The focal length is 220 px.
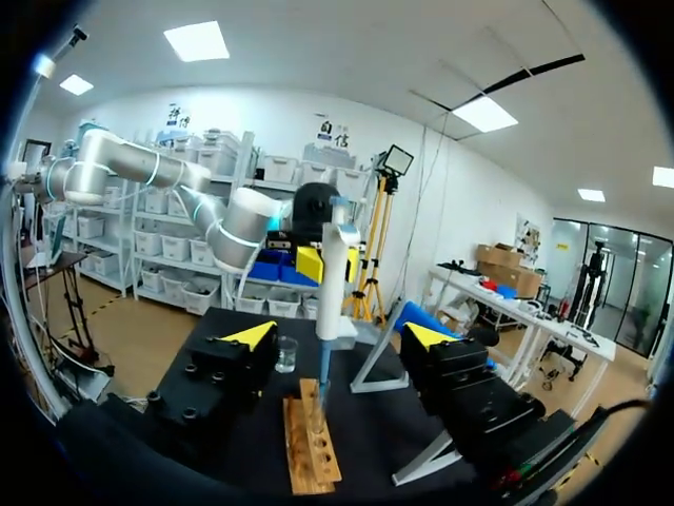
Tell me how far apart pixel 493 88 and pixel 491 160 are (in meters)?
2.053

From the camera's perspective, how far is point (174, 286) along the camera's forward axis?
5.520 feet

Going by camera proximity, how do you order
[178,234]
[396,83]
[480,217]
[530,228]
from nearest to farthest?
[396,83] → [178,234] → [480,217] → [530,228]

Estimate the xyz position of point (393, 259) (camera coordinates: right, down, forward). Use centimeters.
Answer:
(64.7, 16.4, 272.8)

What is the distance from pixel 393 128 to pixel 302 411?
289.0 cm

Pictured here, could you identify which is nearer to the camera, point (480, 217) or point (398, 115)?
point (398, 115)

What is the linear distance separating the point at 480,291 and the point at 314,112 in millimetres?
2602

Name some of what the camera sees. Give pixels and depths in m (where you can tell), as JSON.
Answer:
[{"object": "pipette", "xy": [335, 276], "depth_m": 0.202}, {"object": "rack", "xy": [313, 449]}]

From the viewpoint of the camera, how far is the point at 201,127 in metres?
1.952

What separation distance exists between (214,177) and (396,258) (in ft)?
7.336

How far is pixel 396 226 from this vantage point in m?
2.668

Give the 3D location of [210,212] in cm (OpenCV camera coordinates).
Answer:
(-32.4, -8.4, 47.5)

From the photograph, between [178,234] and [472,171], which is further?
[472,171]

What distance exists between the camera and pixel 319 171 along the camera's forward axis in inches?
73.57

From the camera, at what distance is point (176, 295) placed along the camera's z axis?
67.23 inches

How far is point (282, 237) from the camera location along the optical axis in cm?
27.8

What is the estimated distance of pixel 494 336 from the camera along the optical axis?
4.141ft

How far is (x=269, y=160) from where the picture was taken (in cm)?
172.6
